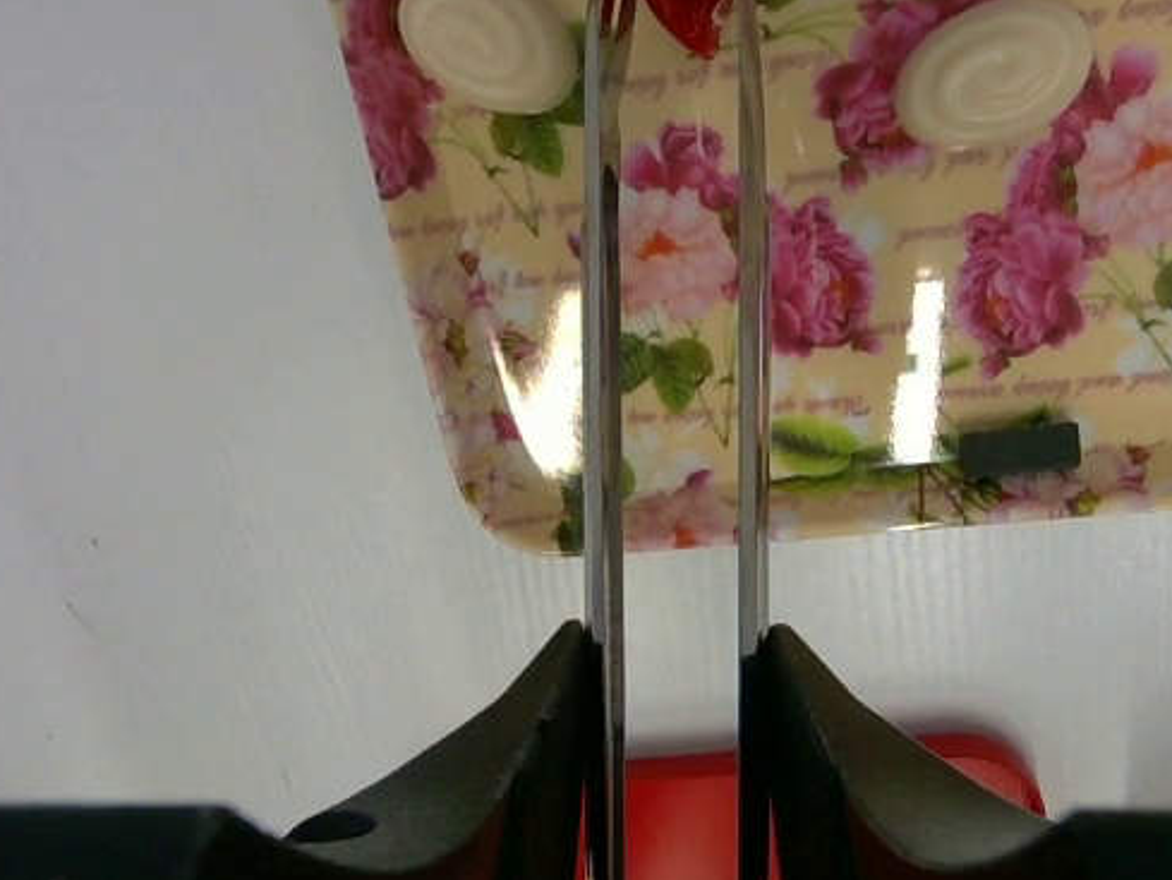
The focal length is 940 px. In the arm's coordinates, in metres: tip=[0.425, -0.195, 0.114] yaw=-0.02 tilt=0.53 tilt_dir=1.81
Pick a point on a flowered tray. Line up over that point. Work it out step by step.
Flowered tray: pixel (1170, 276)
Where the gripper would land: (734, 473)
Error right in the picture ~ 0.094 m
Error up in the picture ~ 0.050 m
Picture right, in the arm's axes = (cos(yaw), sin(yaw)) = (cos(-0.02), sin(-0.02)) = (1.000, -0.020)
Picture up, in the arm's axes = (-sin(yaw), cos(yaw)) = (0.020, 1.000)
Move = error right * picture right + error up * picture up = 0.094 * (1.000, -0.020) + 0.050 * (0.020, 1.000) = (0.095, 0.048) m
Target = tip + move = (0.425, -0.195) + (0.095, 0.048) = (0.520, -0.147) m
Length of the move = sqrt(0.095**2 + 0.048**2) = 0.106 m
Already lined up (within 0.02 m)? 0.106 >= 0.02, so no
